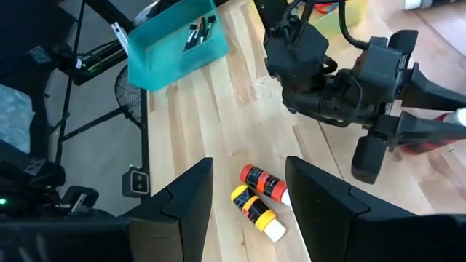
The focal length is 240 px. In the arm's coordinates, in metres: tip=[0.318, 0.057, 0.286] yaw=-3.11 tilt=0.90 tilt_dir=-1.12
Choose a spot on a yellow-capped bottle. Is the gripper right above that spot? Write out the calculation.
Yellow-capped bottle: pixel (255, 212)
Where the gripper would land: (330, 218)
Gap right in the picture ≈ -0.104 m
Gap up in the picture ≈ 0.011 m
Picture right, in the arm's axes = (cos(yaw), sin(yaw)) = (cos(-3.11), sin(-3.11)) = (-1.000, -0.032)
Picture up, in the arm's axes = (-sin(yaw), cos(yaw)) = (0.032, -1.000)
Move = gap right × picture right + gap up × picture up = -0.104 × (-1.000, -0.032) + 0.011 × (0.032, -1.000) = (0.104, -0.008) m
Goal = tip + move = (0.318, 0.057) + (0.104, -0.008) = (0.422, 0.049) m
Length of the move = √(0.104² + (-0.008)²) = 0.104 m
Lined up (within 0.02 m)? 0.104 ≥ 0.02, so no
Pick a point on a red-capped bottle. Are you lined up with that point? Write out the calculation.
Red-capped bottle: pixel (263, 183)
Where the gripper would land: (330, 218)
Gap right in the picture ≈ -0.087 m
Gap up in the picture ≈ 0.055 m
Picture right, in the arm's axes = (cos(yaw), sin(yaw)) = (cos(-3.11), sin(-3.11)) = (-1.000, -0.032)
Picture up, in the arm's axes = (-sin(yaw), cos(yaw)) = (0.032, -1.000)
Move = gap right × picture right + gap up × picture up = -0.087 × (-1.000, -0.032) + 0.055 × (0.032, -1.000) = (0.089, -0.052) m
Goal = tip + move = (0.318, 0.057) + (0.089, -0.052) = (0.407, 0.005) m
Length of the move = √(0.089² + (-0.052)²) = 0.103 m
Lined up (within 0.02 m)? 0.103 ≥ 0.02, so no
